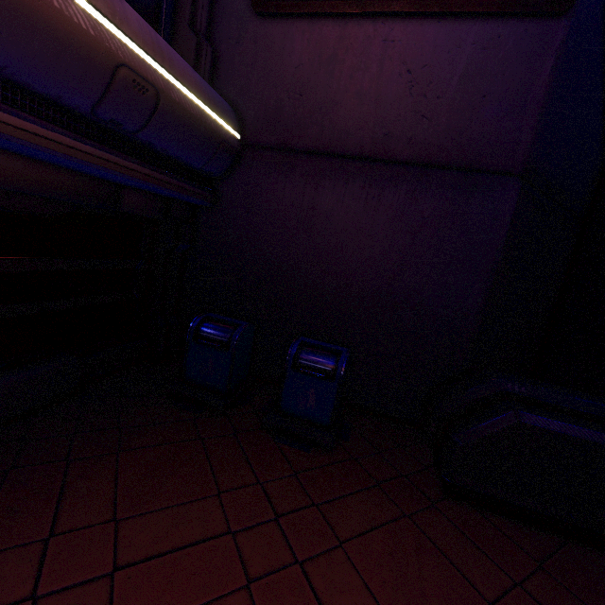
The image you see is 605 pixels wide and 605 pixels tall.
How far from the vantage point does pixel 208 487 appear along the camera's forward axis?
122 inches

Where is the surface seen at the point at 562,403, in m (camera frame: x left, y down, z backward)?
(-3.00, 1.16, -3.48)

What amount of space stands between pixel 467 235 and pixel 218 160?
4.05 meters

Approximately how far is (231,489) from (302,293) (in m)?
3.09

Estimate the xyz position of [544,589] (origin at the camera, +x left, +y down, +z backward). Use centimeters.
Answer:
(-215, 255, -268)

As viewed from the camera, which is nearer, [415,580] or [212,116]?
[415,580]

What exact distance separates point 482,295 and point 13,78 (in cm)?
573

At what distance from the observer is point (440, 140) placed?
4.44 metres

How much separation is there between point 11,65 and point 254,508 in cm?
428

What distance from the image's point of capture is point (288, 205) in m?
5.15

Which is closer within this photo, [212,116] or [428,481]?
[428,481]

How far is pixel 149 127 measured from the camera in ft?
11.7

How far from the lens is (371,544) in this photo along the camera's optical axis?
2.81m

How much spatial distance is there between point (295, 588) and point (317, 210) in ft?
15.2

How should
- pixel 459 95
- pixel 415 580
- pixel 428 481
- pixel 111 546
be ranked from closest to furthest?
pixel 111 546, pixel 415 580, pixel 428 481, pixel 459 95

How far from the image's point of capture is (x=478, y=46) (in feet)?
13.7

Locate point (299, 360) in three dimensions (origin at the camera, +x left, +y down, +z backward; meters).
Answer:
(0.05, 0.84, -4.35)

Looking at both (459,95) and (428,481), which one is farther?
(459,95)

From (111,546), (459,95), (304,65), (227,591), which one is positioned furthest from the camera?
(304,65)

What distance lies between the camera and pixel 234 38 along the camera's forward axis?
5.03m

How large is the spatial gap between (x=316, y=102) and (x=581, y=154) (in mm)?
4579

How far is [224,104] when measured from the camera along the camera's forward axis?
4.72 m

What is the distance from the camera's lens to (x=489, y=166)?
14.3 ft
